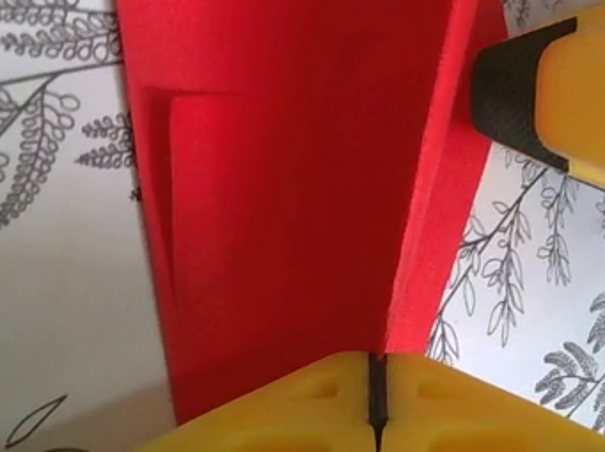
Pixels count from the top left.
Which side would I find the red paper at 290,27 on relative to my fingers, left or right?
Left.

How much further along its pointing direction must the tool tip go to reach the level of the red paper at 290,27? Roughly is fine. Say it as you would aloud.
Three centimetres.

